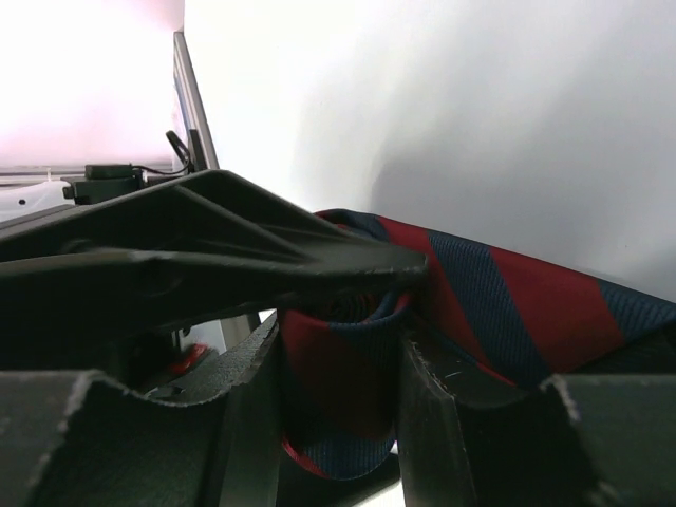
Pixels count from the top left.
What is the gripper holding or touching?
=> It appears to be holding a piece of striped fabric that looks like a necktie.
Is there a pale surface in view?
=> Yes, there is.
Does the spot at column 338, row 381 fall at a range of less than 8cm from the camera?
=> no
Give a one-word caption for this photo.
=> Gripping
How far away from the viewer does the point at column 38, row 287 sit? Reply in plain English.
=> The camera sees the point at column 38, row 287 at a depth of 7.9cm.
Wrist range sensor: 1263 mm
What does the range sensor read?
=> The wrist range sensor reads 1263 mm.
